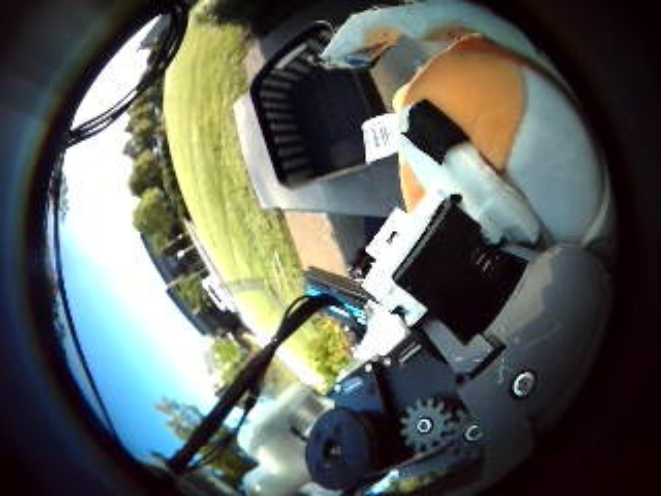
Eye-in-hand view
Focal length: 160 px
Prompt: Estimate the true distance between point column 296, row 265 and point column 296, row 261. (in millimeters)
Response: ~81 mm

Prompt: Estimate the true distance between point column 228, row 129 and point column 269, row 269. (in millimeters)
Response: ~2350 mm

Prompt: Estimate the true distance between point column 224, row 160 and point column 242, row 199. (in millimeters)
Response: ~703 mm

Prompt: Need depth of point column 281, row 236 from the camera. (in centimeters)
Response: ~189.3 cm

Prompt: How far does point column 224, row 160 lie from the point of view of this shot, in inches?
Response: ~74.8 in

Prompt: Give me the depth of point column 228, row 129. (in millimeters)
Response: ~1478 mm

